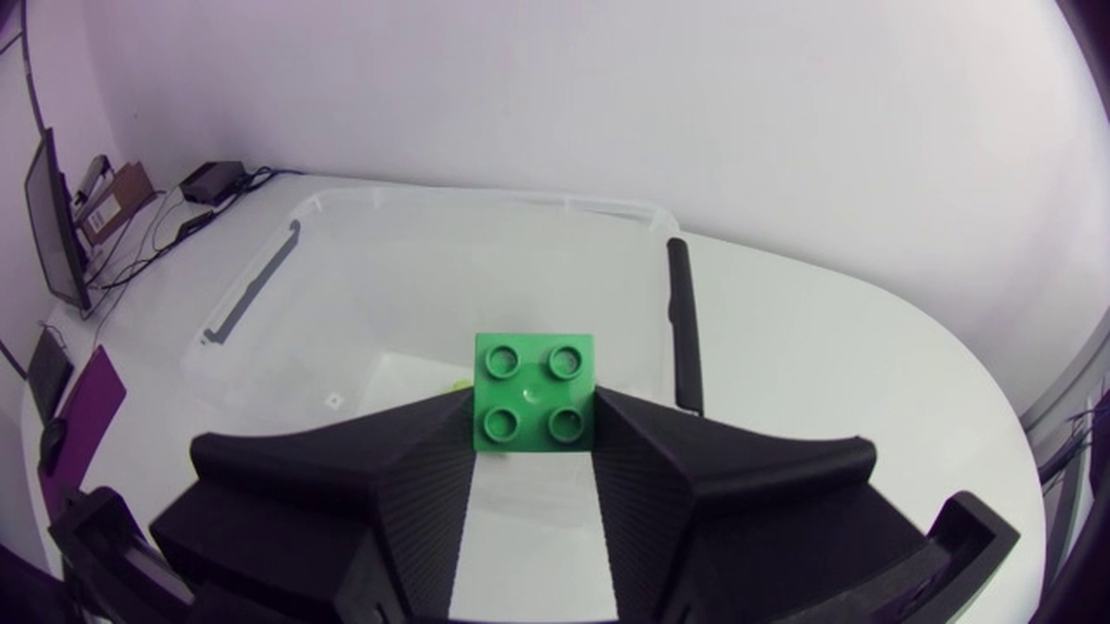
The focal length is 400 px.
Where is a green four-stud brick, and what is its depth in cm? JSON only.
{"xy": [533, 390], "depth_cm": 9.7}
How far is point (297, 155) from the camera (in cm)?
67.5
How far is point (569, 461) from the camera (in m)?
0.300
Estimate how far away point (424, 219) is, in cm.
27.3
